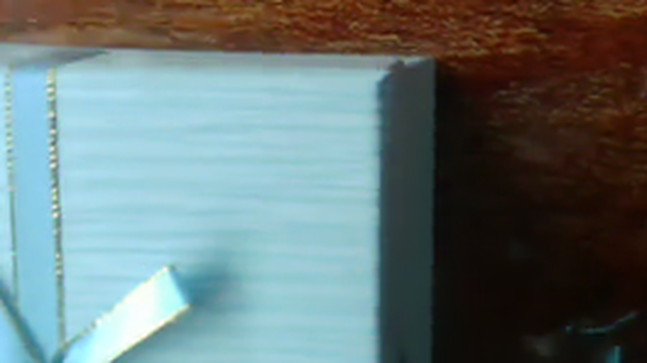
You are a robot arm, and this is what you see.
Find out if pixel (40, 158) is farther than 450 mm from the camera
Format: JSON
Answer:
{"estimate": false}
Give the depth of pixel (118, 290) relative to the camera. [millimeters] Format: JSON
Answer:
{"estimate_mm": 243}
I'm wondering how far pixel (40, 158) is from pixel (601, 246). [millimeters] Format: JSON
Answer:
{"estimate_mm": 144}
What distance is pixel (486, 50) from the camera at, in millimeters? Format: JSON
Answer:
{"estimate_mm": 293}
